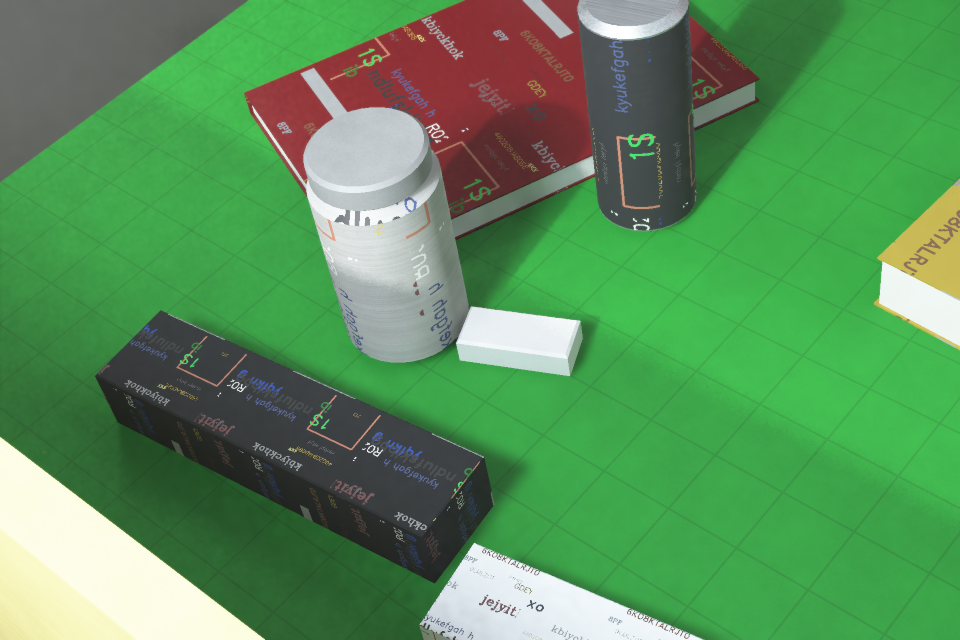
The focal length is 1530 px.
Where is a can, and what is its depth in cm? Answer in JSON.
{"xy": [640, 109], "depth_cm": 74.4}
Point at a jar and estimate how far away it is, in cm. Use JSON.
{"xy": [386, 233], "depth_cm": 69.8}
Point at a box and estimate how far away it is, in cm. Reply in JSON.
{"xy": [300, 443], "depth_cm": 69.5}
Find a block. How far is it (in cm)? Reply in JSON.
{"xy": [520, 340], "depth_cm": 74.9}
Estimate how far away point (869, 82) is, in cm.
86.7
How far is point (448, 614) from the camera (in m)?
0.625
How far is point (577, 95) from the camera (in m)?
0.868
